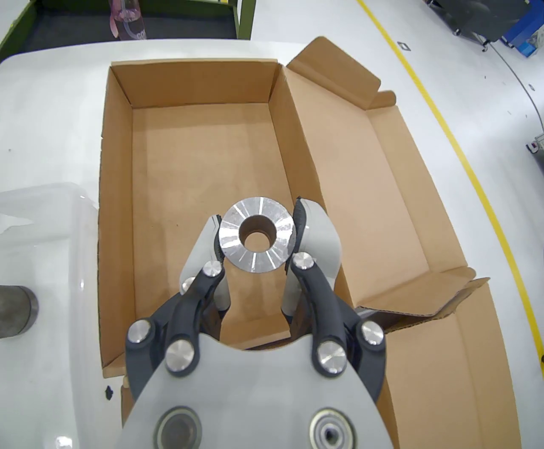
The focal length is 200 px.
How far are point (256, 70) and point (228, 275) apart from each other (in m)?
0.274

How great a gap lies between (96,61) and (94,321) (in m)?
0.396

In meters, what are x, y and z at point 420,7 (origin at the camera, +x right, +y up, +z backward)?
(1.867, 2.527, -2.165)

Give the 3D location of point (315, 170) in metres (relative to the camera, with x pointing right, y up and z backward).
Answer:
(0.054, 0.050, -0.225)

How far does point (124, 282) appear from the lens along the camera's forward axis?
0.197 metres

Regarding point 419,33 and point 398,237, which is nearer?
point 398,237

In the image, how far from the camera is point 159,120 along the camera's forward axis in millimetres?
285

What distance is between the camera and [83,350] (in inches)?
4.76

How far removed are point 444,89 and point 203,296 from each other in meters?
2.405

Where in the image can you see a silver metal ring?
(256, 238)

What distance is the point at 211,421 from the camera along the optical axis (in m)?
0.044

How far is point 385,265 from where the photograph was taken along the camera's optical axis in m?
0.229

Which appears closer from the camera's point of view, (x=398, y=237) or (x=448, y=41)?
(x=398, y=237)

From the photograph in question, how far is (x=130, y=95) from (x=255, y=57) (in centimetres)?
22.9

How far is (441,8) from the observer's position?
2193mm

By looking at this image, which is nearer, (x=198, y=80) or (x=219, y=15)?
(x=198, y=80)

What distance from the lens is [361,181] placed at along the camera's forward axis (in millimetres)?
270

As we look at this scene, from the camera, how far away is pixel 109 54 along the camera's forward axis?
1.020ft
